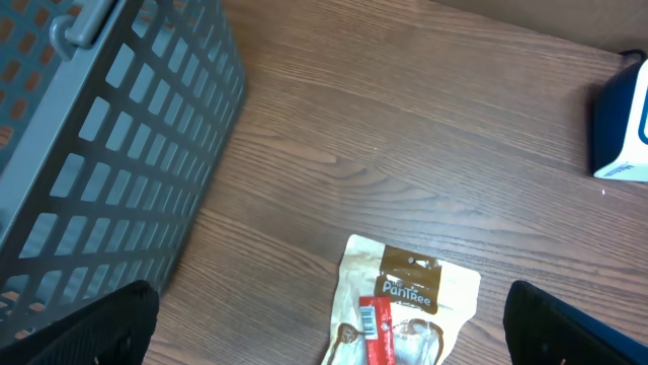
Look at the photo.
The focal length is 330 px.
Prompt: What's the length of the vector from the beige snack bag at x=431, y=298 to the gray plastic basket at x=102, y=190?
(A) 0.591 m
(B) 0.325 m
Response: (B)

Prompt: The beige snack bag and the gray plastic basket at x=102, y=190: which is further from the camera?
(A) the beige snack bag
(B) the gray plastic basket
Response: (A)

